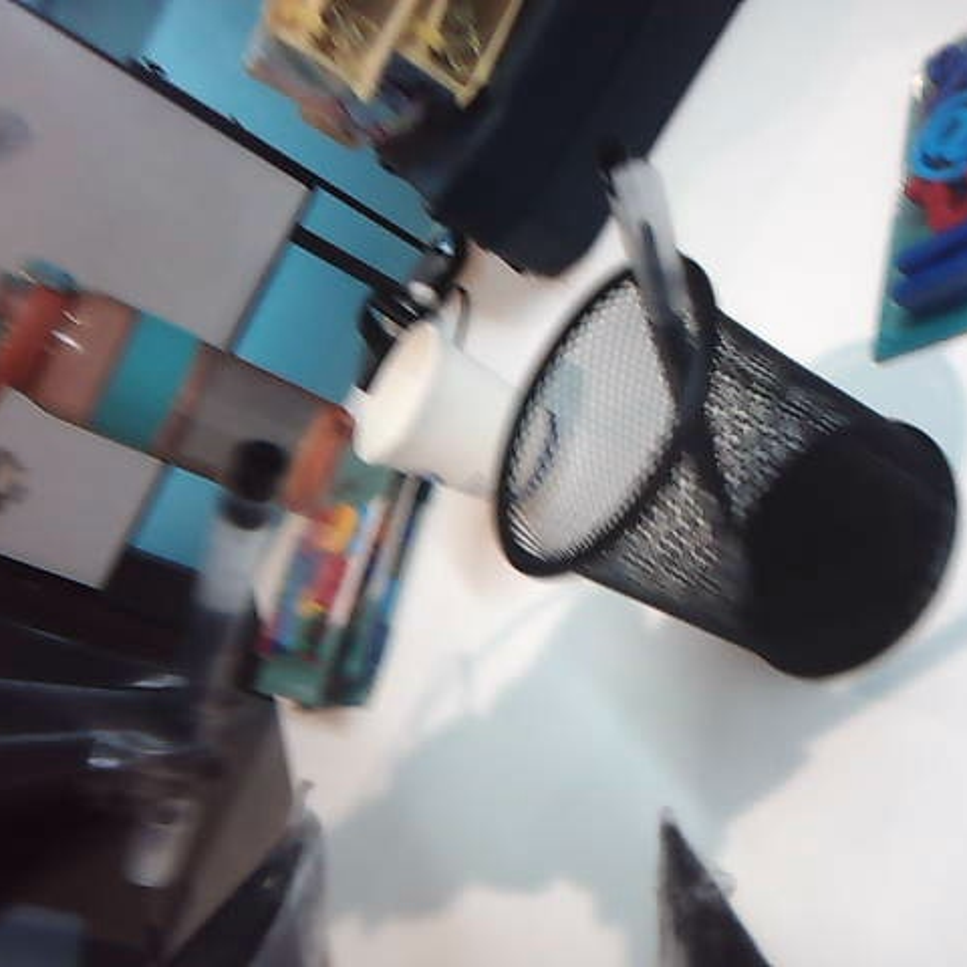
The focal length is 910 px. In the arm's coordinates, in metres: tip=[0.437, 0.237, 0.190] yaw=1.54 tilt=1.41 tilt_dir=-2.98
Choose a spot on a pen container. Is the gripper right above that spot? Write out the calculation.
Pen container: at (710, 482)
Where the gripper would land: right of the picture
Gap right in the picture ≈ -0.020 m
Gap up in the picture ≈ 0.108 m
Picture right, in the arm's axes = (cos(yaw), sin(yaw)) = (cos(1.54), sin(1.54)) = (0.031, 1.000)
Picture up, in the arm's axes = (-sin(yaw), cos(yaw)) = (-1.000, 0.031)
Move = gap right × picture right + gap up × picture up = -0.020 × (0.031, 1.000) + 0.108 × (-1.000, 0.031) = (-0.109, -0.017) m
New position = tip + move = (0.437, 0.237) + (-0.109, -0.017) = (0.328, 0.220) m
Distance to move = √((-0.109)² + (-0.017)²) = 0.110 m
Lined up (within 0.02 m)? 0.110 ≥ 0.02, so no
